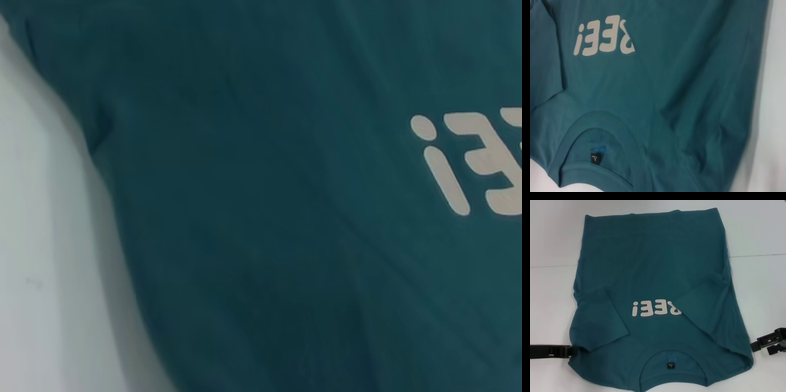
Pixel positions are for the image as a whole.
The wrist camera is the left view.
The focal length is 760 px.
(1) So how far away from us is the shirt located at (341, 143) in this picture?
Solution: ~31.0 cm.
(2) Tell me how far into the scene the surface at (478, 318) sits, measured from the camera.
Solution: ~29.0 cm.
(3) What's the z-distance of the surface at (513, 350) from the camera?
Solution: ~28.9 cm.
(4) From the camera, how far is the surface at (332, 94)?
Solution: ~32.4 cm.
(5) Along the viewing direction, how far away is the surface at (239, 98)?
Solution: ~29.7 cm.
